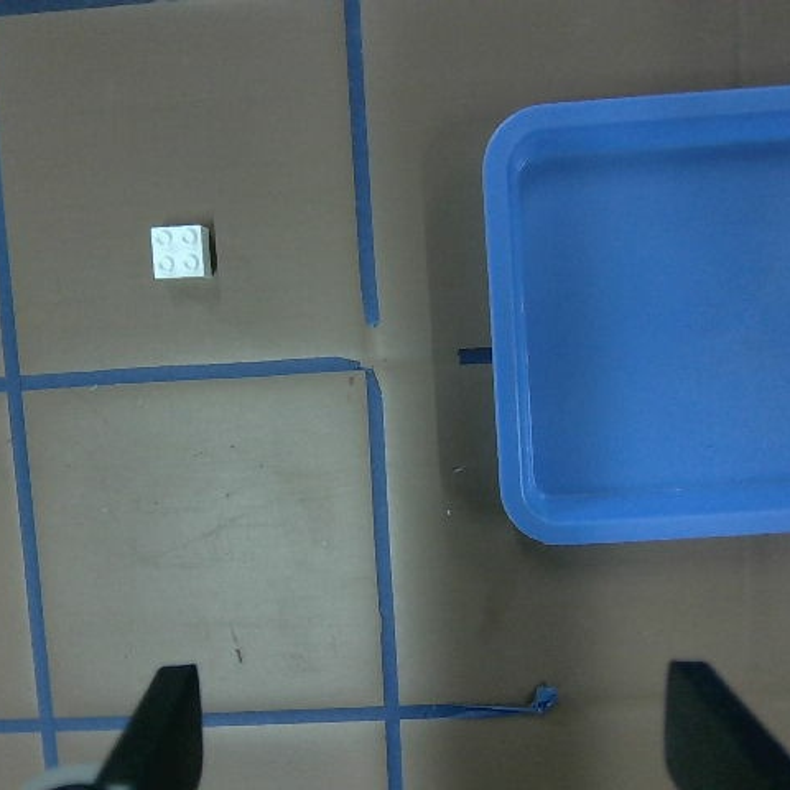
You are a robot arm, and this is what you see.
Q1. Rotate the picture 90 degrees clockwise: which edge, top or bottom, is the large shallow blue plastic tray at (693, 247) now closer to?
A1. bottom

Q2. Sharing only one half of the picture, left or right, which half would mostly leave out the large shallow blue plastic tray at (693, 247)?
A2. left

